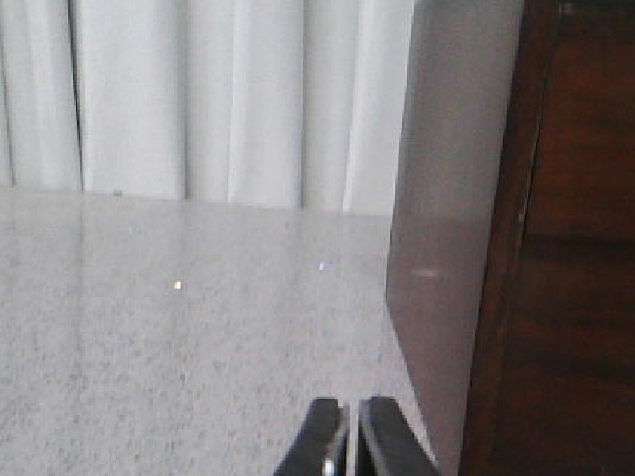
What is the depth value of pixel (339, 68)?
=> 73.6 cm or so.
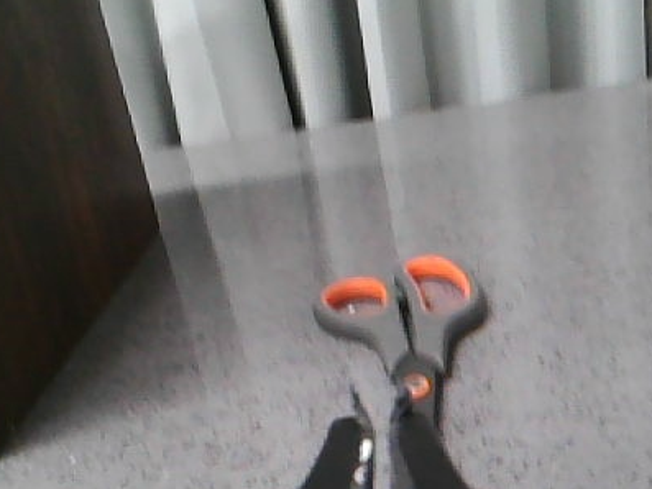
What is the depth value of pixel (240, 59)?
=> 73.4 cm or so.
